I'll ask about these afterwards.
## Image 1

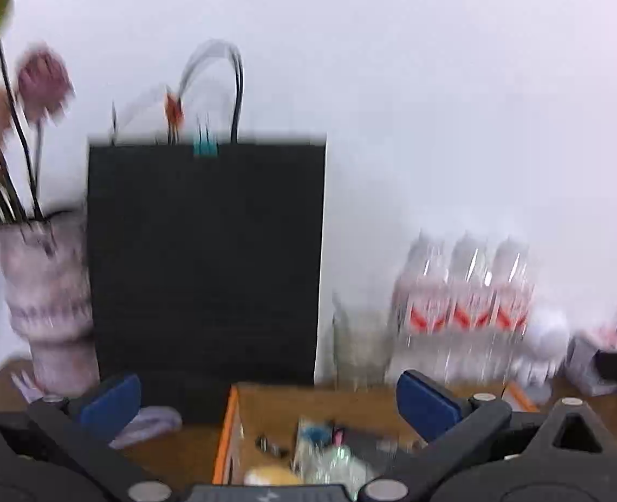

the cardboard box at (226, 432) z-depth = 33 cm
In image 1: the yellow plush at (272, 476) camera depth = 30 cm
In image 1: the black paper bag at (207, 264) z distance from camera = 40 cm
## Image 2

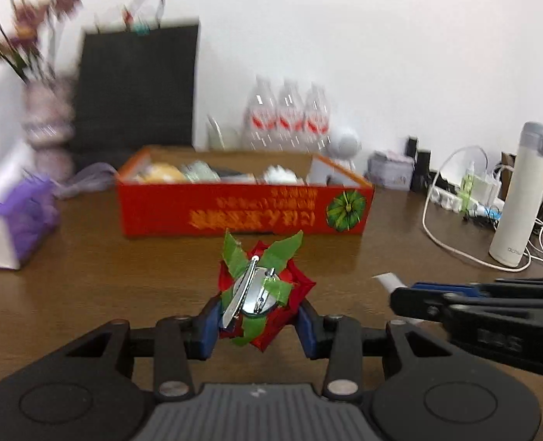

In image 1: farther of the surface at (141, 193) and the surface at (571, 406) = The surface at (141, 193)
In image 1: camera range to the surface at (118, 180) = 38 cm
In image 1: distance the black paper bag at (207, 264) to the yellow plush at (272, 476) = 22 cm
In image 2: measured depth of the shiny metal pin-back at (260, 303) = 13 cm
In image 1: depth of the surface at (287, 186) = 39 cm
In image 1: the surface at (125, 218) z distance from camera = 39 cm
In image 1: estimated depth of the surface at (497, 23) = 44 cm
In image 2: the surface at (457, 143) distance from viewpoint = 77 cm
